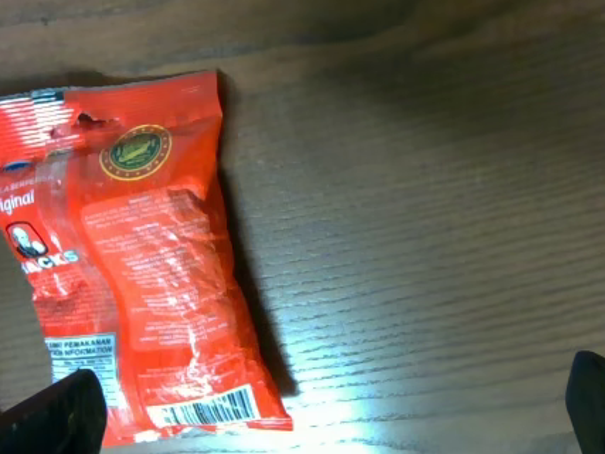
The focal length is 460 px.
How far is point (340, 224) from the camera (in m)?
0.21
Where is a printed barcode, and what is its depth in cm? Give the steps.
Position in the image: (225, 407)
Opposite edges: (155, 423), (254, 401)
Size in pixels = √((254 − 155)² + (423 − 401)²) = 101 px
True size ≈ 4.3 cm
Depth = focal length × true size / size in pixels = 460 × 4.3 / 101 = 19.6 cm
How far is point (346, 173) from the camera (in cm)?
20.5
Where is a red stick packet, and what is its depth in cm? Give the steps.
Position in the image: (88, 159)
Opposite edges: (74, 88), (149, 439)
Size in pixels = √((149 − 74)² + (439 − 88)²) = 359 px
True size ≈ 15.2 cm
Depth = focal length × true size / size in pixels = 460 × 15.2 / 359 = 19.5 cm
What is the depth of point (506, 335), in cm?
21.1
